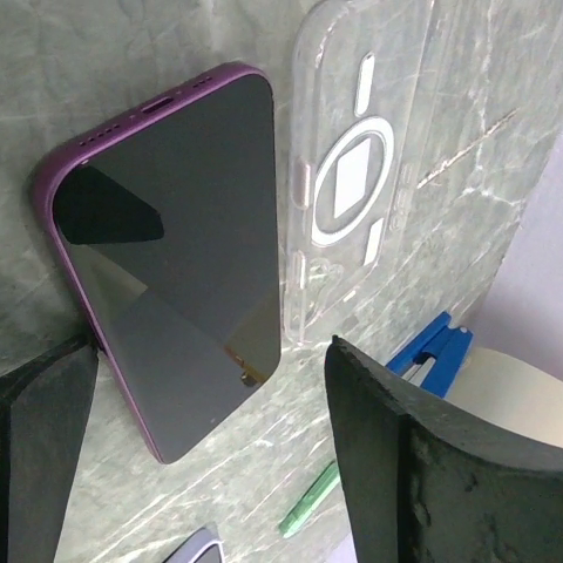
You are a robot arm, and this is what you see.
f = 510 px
(1) Left or right of the claw is the phone near 155,187?
Solution: Left
(2) Distance between end-effector fingertips and the lilac case near 169,102?
Solution: 0.068 metres
(3) How far must I push the gripper forward so the fingertips line up with the phone near 155,187?
Solution: 0.018 metres
